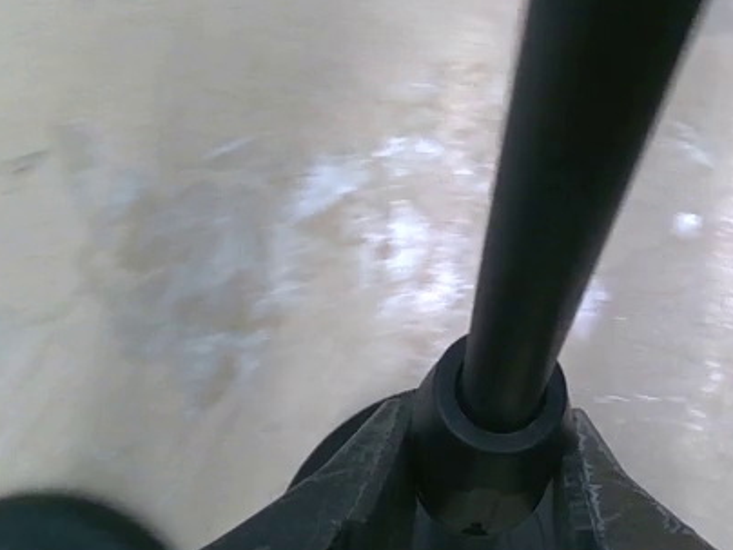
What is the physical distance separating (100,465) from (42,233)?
0.084 meters

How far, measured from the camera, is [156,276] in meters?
0.295

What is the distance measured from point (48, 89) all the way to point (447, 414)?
0.247 metres

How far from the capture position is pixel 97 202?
0.991ft

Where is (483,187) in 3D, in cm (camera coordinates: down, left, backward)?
(-3.2, -4.3, -28.2)

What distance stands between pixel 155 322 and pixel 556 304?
0.228 m

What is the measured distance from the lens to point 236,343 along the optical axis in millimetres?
287

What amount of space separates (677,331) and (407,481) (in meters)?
0.178

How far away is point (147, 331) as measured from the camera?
11.50 inches

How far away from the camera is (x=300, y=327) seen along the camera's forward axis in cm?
28.4

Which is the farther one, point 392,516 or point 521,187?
point 392,516

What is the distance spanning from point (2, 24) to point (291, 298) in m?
0.147

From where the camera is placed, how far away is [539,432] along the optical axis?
114 millimetres

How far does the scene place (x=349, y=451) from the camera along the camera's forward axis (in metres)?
0.118

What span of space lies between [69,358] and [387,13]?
167 mm

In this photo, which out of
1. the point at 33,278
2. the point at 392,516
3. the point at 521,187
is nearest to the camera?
the point at 521,187

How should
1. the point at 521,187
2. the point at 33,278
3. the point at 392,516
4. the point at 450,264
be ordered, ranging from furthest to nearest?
the point at 33,278 > the point at 450,264 > the point at 392,516 > the point at 521,187

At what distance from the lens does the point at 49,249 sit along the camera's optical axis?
0.990 ft

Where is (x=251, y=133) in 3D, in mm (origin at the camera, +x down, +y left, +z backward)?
(-51, 40, -297)

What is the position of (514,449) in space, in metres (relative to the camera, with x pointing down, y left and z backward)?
(0.026, -0.022, -0.113)

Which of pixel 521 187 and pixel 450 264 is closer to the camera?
pixel 521 187

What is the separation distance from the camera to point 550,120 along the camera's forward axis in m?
0.061

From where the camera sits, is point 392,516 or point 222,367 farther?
point 222,367
